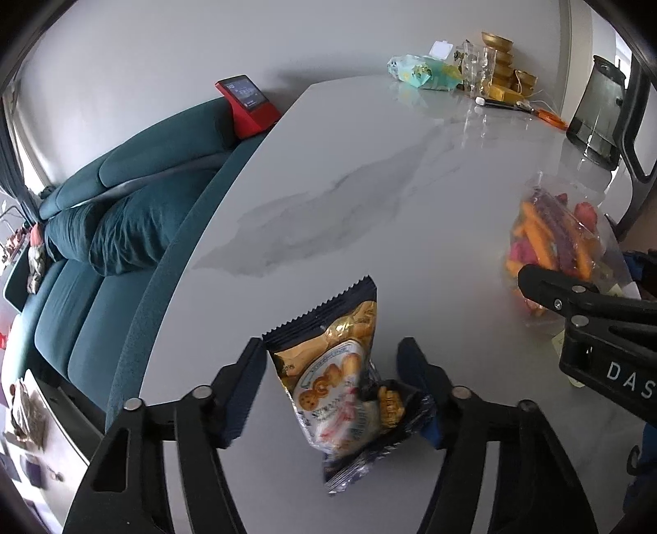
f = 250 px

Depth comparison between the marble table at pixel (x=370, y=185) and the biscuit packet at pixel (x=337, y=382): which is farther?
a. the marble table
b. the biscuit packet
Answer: a. the marble table
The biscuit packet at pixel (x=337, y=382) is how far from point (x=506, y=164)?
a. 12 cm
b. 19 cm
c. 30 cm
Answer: c. 30 cm
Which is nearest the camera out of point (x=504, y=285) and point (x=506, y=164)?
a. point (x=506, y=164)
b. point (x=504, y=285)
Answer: b. point (x=504, y=285)
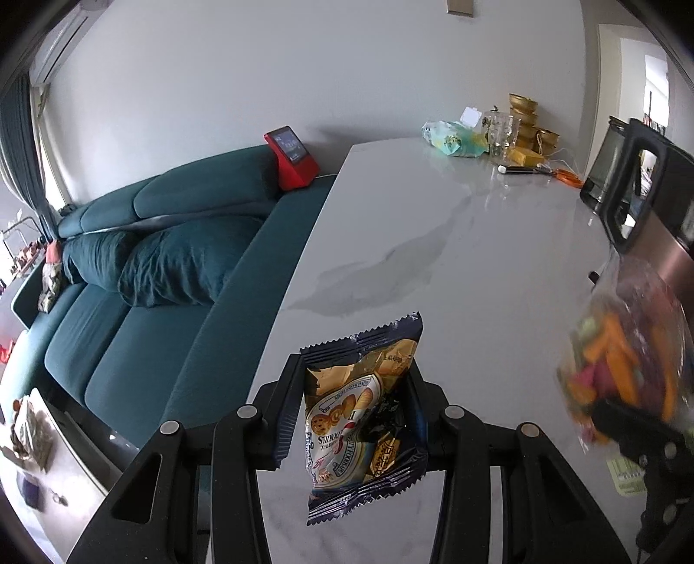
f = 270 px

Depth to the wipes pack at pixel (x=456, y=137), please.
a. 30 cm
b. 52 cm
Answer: b. 52 cm
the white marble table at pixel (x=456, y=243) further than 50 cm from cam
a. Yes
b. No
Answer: b. No
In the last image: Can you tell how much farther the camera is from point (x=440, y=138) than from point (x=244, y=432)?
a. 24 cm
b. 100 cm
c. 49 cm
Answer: c. 49 cm
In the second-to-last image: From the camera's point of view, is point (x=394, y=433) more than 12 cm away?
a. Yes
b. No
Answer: b. No
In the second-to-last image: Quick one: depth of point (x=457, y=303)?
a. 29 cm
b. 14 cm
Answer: b. 14 cm
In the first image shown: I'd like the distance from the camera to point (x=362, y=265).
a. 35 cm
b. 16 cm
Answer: b. 16 cm
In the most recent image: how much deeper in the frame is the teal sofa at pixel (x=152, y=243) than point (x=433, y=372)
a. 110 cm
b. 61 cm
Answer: b. 61 cm
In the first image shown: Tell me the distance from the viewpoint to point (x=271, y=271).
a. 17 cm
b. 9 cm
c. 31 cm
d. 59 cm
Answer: a. 17 cm
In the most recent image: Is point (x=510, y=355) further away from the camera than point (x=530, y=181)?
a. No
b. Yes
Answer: a. No
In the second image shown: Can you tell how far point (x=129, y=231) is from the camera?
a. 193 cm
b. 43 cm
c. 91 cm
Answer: c. 91 cm
